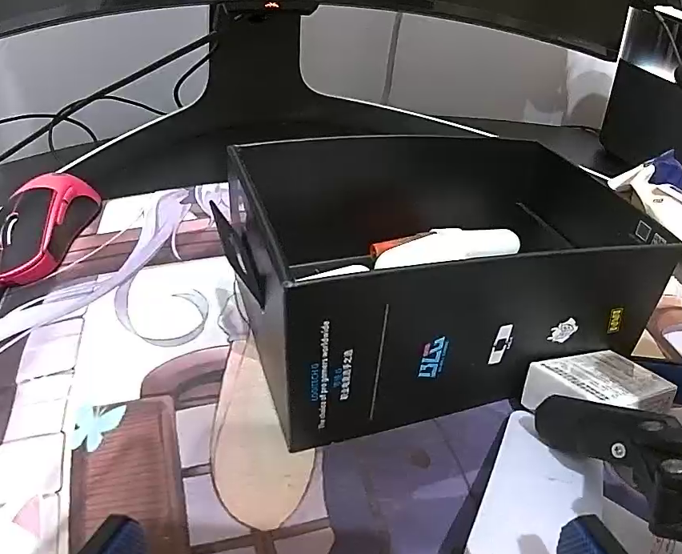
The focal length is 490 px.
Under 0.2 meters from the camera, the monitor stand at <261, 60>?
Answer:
nope
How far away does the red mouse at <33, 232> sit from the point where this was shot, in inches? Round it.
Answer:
10 inches or so.
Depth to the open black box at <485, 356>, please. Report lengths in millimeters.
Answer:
It's roughly 171 millimeters from the lens.
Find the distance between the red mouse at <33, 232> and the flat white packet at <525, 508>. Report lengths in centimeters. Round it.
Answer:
It comes to 28 centimeters.
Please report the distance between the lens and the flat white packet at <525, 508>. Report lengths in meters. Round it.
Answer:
I'd estimate 0.13 meters.
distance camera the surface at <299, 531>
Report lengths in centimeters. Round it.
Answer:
Somewhere near 14 centimeters.
